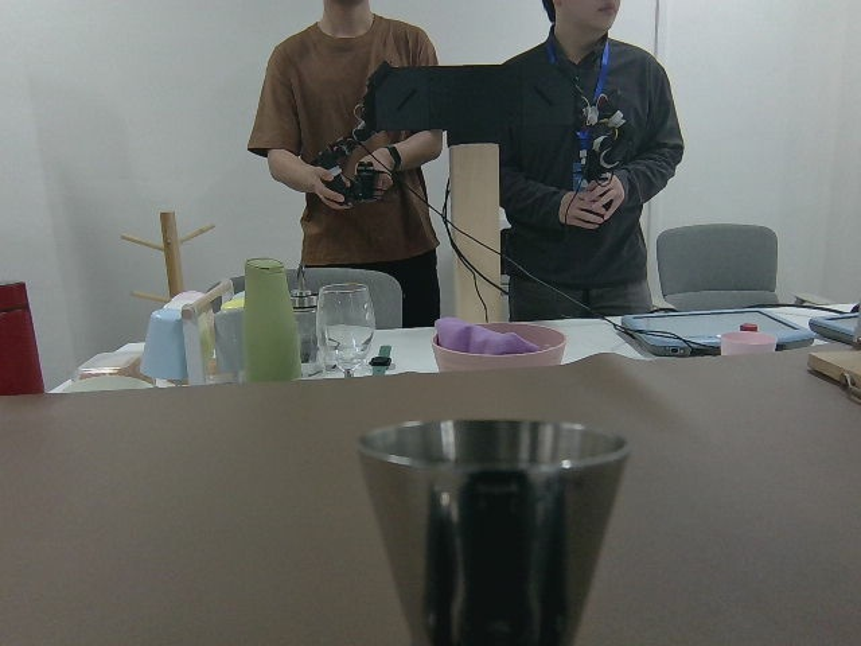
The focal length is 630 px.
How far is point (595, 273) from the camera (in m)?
1.60
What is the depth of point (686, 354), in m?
1.11
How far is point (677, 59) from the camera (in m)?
2.53
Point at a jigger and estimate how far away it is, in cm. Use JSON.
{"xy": [491, 510], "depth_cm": 20.4}
